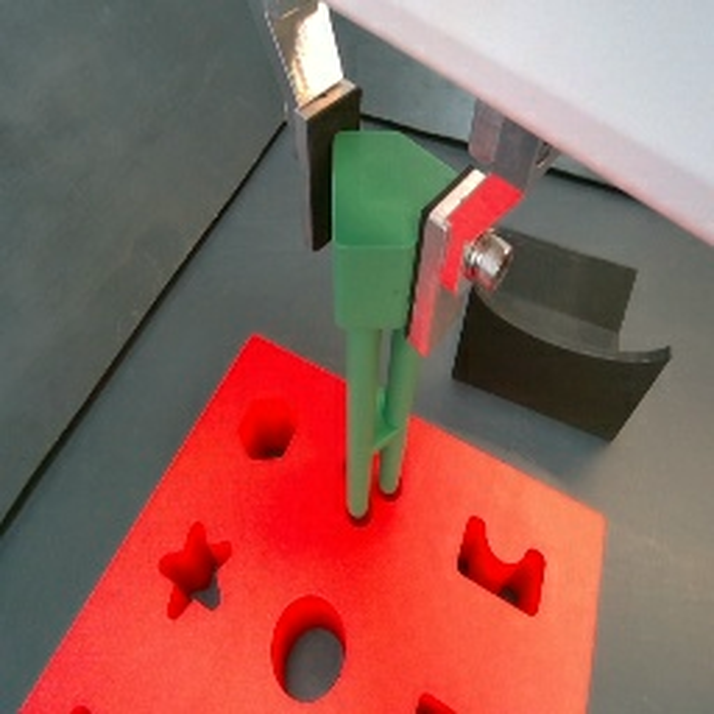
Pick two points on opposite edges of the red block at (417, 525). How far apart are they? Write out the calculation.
True size ≈ 25.1 cm
Opposite edges: (135, 525), (603, 525)
Size in the image = 603 - 135 = 468 px
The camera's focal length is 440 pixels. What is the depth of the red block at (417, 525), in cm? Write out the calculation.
Distance from the camera = focal length · true size / size in the image = 440 · 25.1 / 468 = 23.6 cm
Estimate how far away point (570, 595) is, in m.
0.215
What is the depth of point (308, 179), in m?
0.134
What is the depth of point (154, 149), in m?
0.385
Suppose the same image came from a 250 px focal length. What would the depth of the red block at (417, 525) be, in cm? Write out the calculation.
Distance from the camera = focal length · true size / size in the image = 250 · 25.1 / 468 = 13.4 cm
